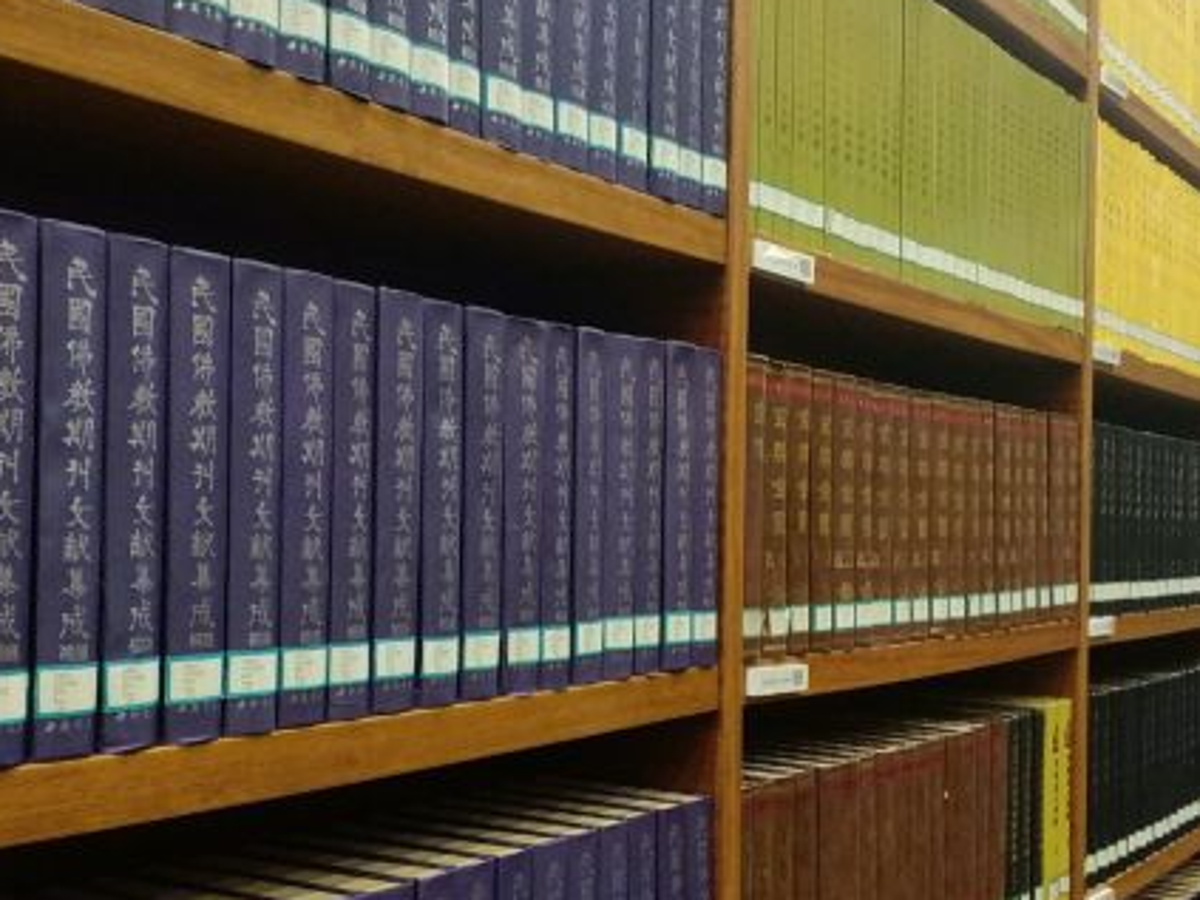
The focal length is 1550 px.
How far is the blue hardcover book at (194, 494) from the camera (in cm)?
91.1
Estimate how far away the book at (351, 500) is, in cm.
101.3
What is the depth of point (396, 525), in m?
1.025
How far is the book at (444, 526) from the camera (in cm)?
108.2
